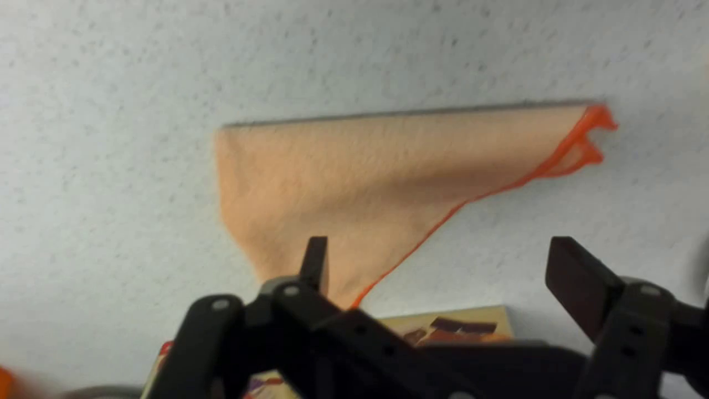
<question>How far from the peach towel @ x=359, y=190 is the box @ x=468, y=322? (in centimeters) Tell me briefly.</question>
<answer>Somewhere around 13.9 centimeters.</answer>
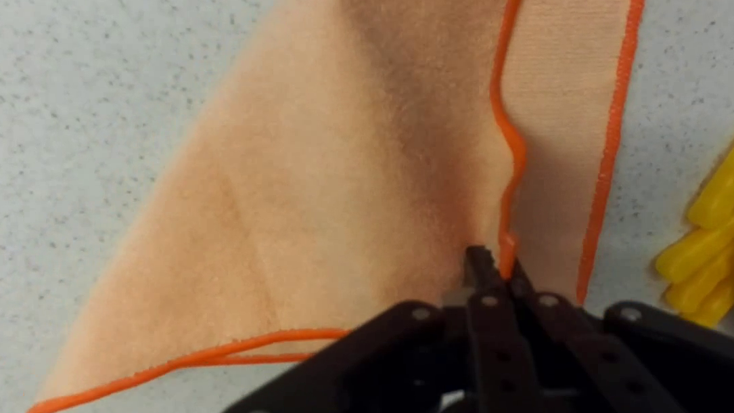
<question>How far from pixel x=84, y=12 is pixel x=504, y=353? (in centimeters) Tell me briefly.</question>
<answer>Somewhere around 19.2 centimeters.</answer>
